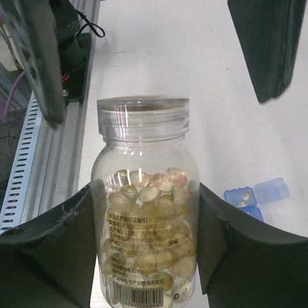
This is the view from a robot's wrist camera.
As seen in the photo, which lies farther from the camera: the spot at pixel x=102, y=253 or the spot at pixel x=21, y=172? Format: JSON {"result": "spot at pixel x=21, y=172"}
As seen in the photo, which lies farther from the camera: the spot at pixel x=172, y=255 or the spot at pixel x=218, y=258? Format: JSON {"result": "spot at pixel x=172, y=255"}
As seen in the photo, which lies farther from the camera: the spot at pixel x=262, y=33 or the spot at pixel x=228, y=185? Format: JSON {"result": "spot at pixel x=228, y=185"}
